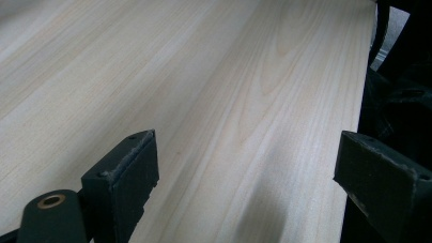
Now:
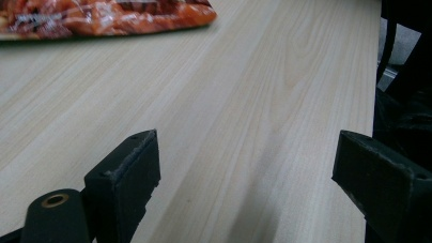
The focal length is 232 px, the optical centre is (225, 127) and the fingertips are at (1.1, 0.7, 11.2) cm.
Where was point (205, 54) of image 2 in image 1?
[200, 21]
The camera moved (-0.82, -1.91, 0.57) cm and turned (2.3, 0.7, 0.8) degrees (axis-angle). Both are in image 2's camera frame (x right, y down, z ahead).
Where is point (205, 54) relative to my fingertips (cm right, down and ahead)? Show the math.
Same point in image 1: (200, 21)
Lens distortion: small
With the camera's turn undone = (200, 21) rotated by (-2.3, -0.7, -0.8) degrees = (196, 32)
Parallax in y = 32 - 54 = -22 px
Pixels from centre = 32 - 127 = -95 px
Depth = (focal length * move down - pixels from centre * move ahead) / parallax = (232 * (-1.91) - (-95) * 0.57) / (-22) = (-443.12 - (-54.15)) / (-22) = -388.97 / (-22) = 17.7 cm
Right of the camera = (x - centre x) * depth / focal length = (205 - 225) * 17.7 / 232 = -1.5 cm
Down from the camera = (y - centre y) * depth / focal length = (54 - 127) * 17.7 / 232 = -5.6 cm
From the fingertips = (right, down, depth) - fingertips = (-1.5, -5.6, 17.7) - (1.1, 0.7, 11.2) = (-2.6, -6.3, 6.5) cm
Between the fingers? no
